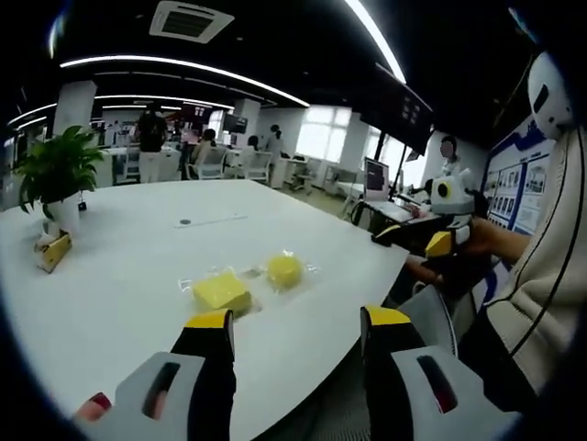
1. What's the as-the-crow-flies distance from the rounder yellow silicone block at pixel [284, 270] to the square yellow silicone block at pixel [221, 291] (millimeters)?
The distance is about 155 millimeters.
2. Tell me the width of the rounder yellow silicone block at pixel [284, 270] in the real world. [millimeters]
About 84 millimeters.
